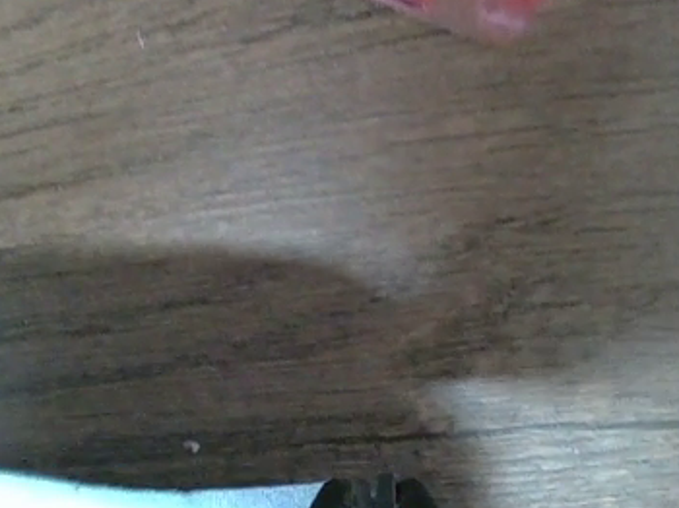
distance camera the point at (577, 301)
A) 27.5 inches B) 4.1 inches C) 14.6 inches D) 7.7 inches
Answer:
B) 4.1 inches
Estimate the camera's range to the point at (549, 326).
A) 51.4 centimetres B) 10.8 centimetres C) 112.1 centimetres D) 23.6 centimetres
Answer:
B) 10.8 centimetres
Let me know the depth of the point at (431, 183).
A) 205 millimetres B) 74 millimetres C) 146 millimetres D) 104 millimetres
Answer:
D) 104 millimetres
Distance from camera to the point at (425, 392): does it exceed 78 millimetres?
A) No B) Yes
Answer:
B) Yes
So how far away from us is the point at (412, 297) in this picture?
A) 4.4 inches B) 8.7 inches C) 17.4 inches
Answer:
A) 4.4 inches
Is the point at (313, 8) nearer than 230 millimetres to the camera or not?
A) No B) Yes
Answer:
B) Yes
